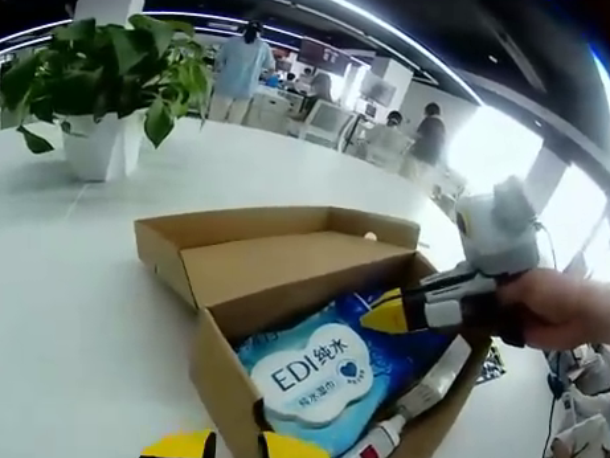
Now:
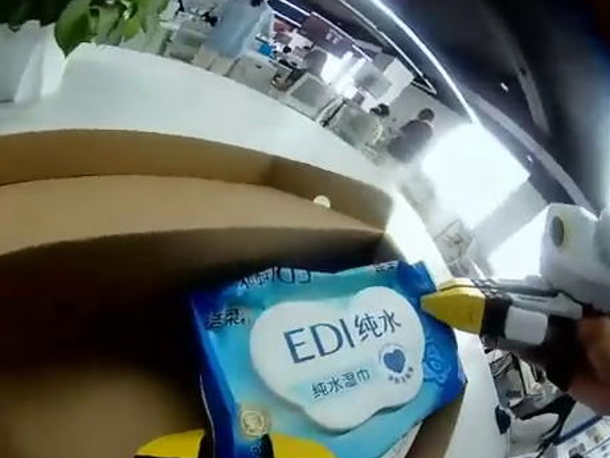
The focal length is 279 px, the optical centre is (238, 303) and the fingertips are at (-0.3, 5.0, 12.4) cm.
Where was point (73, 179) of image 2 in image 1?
[198, 249]
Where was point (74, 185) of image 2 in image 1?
[204, 257]
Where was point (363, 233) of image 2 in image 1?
[401, 256]
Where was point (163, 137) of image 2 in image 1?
[254, 208]
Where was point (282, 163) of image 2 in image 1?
[335, 212]
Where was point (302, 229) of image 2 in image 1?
[360, 265]
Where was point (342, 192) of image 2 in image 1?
[381, 226]
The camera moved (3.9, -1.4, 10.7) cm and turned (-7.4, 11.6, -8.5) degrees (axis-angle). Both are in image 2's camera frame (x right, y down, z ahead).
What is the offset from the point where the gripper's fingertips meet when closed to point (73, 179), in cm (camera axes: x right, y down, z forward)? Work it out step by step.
In image 1: (198, 249)
Lens distortion: too large to triangulate
Estimated depth ≈ 16.7 cm
Right of the camera ≈ -12.3 cm
Down from the camera ≈ -9.3 cm
Offset = (right, down, depth) − fingertips = (-12.3, -9.3, 16.7) − (-0.3, 5.0, 12.4) = (-12.0, -14.3, 4.3) cm
Would closing now pinch that exact spot? no
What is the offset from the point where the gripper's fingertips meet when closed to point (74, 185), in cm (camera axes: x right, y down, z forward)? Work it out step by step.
In image 1: (204, 257)
Lens distortion: too large to triangulate
Estimated depth ≈ 14.4 cm
Right of the camera ≈ -10.4 cm
Down from the camera ≈ -7.5 cm
Offset = (right, down, depth) − fingertips = (-10.4, -7.5, 14.4) − (-0.3, 5.0, 12.4) = (-10.1, -12.5, 2.0) cm
Would closing now pinch that exact spot? no
